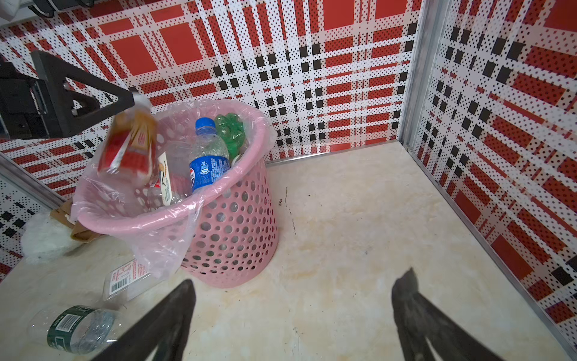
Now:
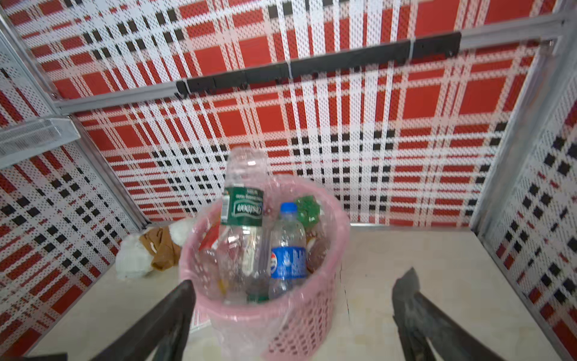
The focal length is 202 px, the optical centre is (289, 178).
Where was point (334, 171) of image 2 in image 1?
[269, 102]
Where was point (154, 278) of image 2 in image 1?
[83, 253]
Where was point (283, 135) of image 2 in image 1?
[203, 65]
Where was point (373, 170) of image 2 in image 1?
[306, 95]
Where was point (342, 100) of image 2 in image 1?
[259, 10]
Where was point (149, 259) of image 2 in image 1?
[67, 233]
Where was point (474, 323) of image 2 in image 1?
[398, 210]
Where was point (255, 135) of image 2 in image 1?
[169, 69]
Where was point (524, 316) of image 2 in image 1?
[434, 194]
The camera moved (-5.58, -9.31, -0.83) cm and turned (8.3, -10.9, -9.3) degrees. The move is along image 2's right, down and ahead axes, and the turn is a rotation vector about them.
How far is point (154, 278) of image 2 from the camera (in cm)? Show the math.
In image 1: (83, 253)
Lens distortion: small, but non-square pixels can throw off triangulation
Depth ≈ 60.7 cm
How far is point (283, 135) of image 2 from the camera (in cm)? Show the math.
In image 1: (203, 65)
Lens distortion: small, but non-square pixels can throw off triangulation
Depth ≈ 55.8 cm
